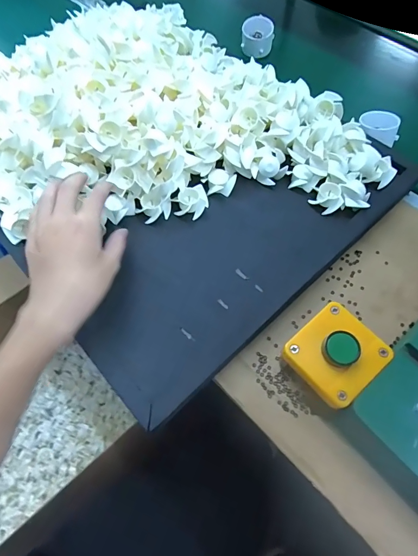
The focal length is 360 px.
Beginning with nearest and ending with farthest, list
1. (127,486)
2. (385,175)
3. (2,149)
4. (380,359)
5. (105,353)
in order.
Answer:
(380,359)
(105,353)
(2,149)
(385,175)
(127,486)

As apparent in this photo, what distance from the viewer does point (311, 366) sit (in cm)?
30.6

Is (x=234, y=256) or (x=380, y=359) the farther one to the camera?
(x=234, y=256)

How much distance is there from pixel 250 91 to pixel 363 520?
46.5 cm

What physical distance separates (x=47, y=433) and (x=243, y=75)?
96.6 cm

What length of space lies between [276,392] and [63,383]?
845 mm

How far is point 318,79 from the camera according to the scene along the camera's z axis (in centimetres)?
132.9

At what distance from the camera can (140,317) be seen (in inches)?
14.92

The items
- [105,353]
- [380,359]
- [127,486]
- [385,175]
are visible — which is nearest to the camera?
[380,359]

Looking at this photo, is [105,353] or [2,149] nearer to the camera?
[105,353]

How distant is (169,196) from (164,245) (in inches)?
2.27

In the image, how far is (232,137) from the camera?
1.469 ft

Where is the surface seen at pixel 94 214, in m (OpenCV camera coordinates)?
(-0.106, -0.058, 0.336)

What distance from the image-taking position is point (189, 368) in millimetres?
339

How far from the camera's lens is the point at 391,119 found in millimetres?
482

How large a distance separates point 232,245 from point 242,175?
3.89 inches

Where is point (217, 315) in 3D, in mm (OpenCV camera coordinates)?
(9, 38, 369)

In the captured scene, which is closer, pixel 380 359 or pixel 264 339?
pixel 380 359

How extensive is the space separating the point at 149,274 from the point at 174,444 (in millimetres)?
324

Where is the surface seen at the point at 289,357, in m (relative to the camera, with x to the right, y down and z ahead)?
(0.068, 0.068, 0.310)

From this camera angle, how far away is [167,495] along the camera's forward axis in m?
0.544

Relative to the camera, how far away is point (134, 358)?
1.160ft

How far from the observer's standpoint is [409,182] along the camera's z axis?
42.6 cm
